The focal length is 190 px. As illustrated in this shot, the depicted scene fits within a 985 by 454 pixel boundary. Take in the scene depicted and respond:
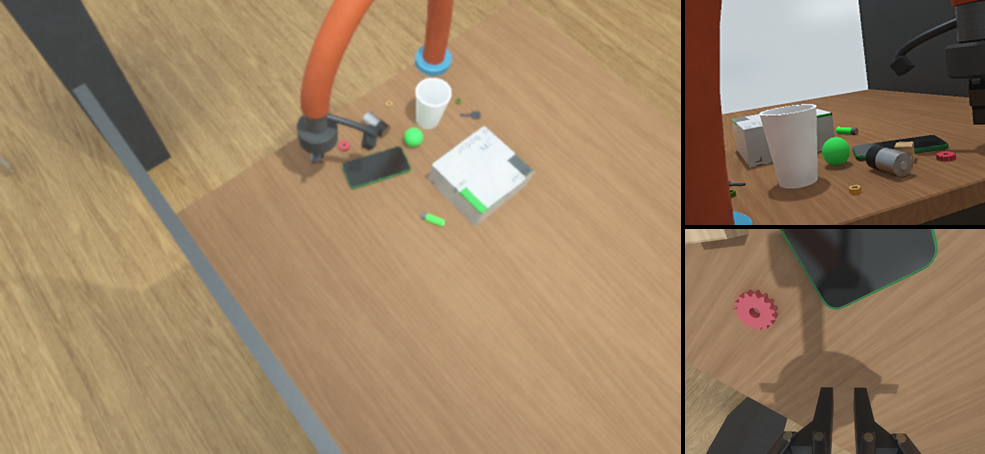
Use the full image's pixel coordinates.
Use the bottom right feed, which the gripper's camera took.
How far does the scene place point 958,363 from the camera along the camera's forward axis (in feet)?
0.512

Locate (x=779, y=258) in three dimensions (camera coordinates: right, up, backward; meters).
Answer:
(-0.033, 0.050, -0.117)

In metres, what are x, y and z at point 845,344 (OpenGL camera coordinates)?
(0.008, -0.002, -0.150)

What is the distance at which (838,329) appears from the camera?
0.470 ft

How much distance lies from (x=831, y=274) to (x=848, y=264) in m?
0.011

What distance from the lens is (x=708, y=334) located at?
0.150m

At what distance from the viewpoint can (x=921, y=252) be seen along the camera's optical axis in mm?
105

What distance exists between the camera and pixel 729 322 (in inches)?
5.63

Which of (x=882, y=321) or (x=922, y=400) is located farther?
(x=922, y=400)

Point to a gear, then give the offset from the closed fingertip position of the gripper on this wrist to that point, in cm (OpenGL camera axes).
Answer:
(758, 303), offset (-5.5, 6.1, 0.1)

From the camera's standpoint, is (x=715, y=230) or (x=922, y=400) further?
(x=922, y=400)

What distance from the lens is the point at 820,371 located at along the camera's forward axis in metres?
0.167

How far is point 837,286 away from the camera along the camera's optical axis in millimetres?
117

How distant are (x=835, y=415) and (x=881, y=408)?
0.157ft

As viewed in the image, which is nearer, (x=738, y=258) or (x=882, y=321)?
(x=738, y=258)

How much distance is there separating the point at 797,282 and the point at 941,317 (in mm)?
100

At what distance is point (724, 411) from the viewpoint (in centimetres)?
149.1

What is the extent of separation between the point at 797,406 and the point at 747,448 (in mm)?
836
